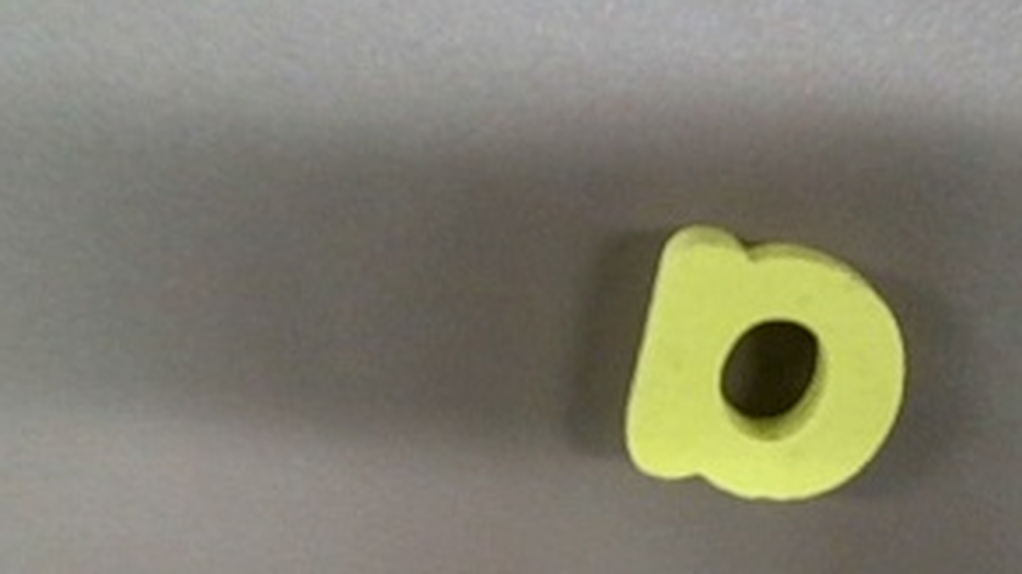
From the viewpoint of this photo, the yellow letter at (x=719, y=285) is 13 centimetres away.
